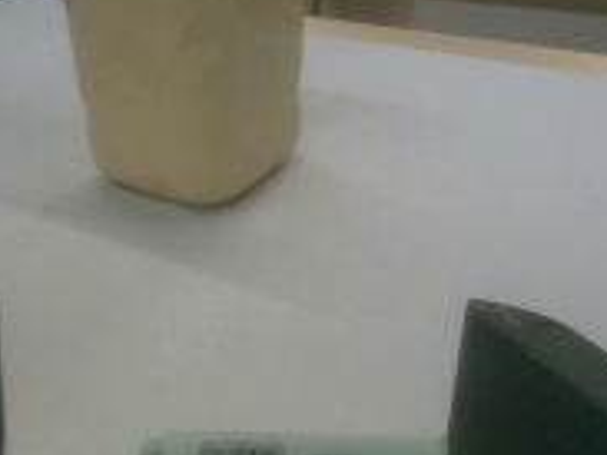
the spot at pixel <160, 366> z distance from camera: 240mm.
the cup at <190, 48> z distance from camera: 274mm.
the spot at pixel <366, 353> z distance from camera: 249mm.
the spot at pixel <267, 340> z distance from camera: 254mm.
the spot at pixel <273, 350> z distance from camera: 249mm.
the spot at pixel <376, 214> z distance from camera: 327mm.
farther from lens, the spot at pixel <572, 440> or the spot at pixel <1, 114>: The spot at pixel <1, 114>.
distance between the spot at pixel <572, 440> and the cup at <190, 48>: 222mm.
